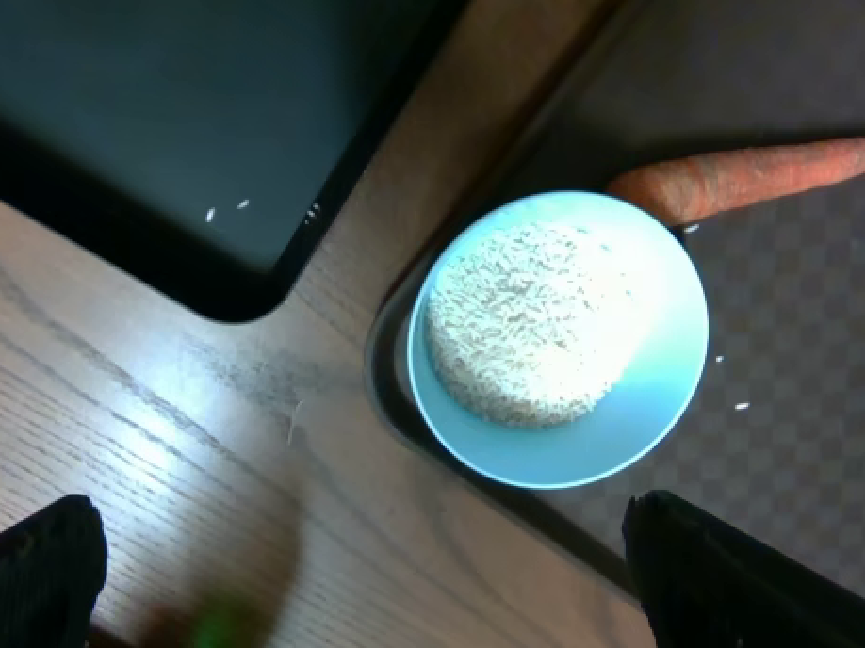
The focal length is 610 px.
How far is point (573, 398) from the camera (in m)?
0.28
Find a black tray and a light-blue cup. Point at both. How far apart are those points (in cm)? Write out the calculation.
Black tray: pixel (743, 57), depth ≈ 26.6 cm
Light-blue cup: pixel (564, 456), depth ≈ 26.3 cm
Gap in the image plane ≈ 19.2 cm
Depth gap = 26.6 − 26.3 = 0.3 cm
Distance = √(gap in the image plane² + depth gap²) = √(19.2² + 0.3²) = 19.2 cm
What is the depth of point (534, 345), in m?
0.27
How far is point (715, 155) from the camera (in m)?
0.26
